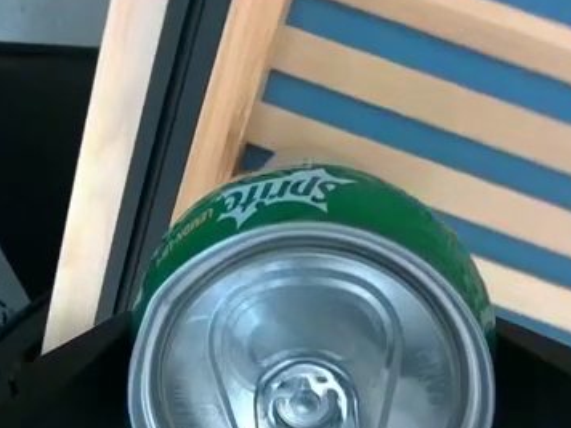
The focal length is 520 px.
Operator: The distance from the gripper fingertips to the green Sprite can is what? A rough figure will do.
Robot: 0.03 m
